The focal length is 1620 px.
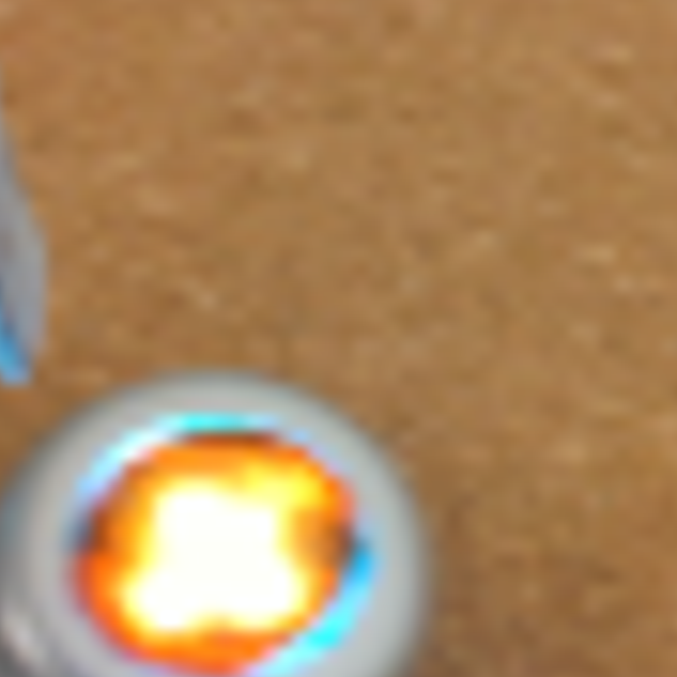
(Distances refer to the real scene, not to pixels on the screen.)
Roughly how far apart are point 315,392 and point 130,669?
9.2cm

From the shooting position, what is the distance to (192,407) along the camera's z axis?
0.852 ft

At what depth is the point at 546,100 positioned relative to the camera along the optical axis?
1.230 ft

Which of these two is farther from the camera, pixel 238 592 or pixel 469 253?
pixel 469 253

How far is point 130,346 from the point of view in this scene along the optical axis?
0.310 m

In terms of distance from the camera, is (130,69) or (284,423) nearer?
(284,423)

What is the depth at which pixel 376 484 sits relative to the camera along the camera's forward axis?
0.260 metres

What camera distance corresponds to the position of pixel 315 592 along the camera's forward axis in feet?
0.790

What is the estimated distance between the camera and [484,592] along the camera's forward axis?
295 millimetres

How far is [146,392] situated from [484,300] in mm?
97

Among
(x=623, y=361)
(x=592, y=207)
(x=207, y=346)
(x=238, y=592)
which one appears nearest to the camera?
(x=238, y=592)

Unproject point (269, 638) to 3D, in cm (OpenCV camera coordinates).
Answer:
(-1.0, 4.3, 23.6)

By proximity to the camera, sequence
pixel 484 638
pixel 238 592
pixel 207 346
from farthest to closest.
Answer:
pixel 207 346 → pixel 484 638 → pixel 238 592

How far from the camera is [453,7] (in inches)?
15.22

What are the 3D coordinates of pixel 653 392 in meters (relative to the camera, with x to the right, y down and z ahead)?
(0.065, 0.011, 0.330)

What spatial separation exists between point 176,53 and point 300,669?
0.545 feet

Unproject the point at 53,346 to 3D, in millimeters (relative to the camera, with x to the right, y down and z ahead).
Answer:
(-53, 1, 306)

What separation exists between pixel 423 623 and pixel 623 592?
6.3cm

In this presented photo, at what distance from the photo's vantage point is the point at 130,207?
1.080 ft

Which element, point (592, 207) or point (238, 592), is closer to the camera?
point (238, 592)

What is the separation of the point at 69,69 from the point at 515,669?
0.517 feet

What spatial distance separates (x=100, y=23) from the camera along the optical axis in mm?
357
